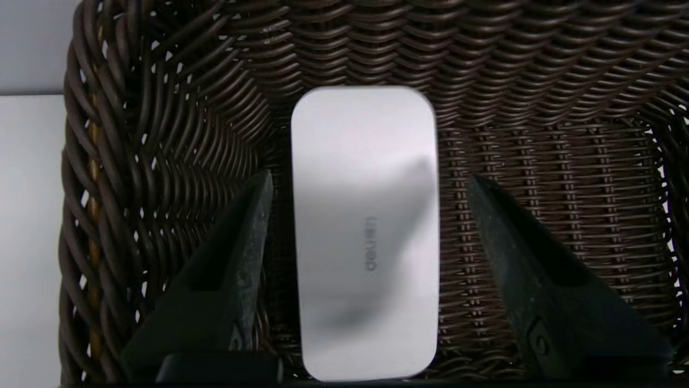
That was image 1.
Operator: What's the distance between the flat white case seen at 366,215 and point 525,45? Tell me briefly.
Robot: About 3.6 inches, straight-line.
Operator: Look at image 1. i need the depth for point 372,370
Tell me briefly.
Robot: I'd say 5.9 inches.
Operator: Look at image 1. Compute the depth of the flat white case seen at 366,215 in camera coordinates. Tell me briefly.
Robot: 5.8 inches from the camera.
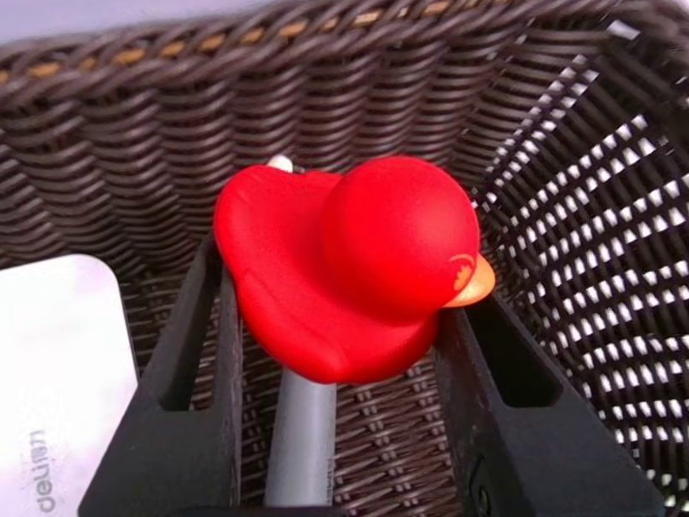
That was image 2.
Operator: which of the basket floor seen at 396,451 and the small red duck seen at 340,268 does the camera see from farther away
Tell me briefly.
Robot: Probably the basket floor.
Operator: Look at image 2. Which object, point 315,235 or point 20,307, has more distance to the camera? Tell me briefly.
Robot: Point 20,307 is farther.
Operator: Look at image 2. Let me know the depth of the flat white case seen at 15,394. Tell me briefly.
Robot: Looks like 5.8 inches.
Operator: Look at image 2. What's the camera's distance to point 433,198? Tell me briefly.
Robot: The camera is 3.5 inches from point 433,198.
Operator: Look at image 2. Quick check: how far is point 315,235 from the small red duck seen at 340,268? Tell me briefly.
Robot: About 0.5 inches.
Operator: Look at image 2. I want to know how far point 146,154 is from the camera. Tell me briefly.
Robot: Somewhere near 6.0 inches.
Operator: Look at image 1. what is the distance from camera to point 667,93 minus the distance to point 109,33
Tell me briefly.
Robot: Point 667,93 is farther by 3.3 inches.
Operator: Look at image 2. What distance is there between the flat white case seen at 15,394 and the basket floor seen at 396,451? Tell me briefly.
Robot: approx 5.2 inches
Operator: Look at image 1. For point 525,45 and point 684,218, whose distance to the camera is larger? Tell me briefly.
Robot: Point 684,218 sits farther back.
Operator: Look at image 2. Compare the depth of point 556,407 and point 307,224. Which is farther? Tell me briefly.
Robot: Point 307,224.
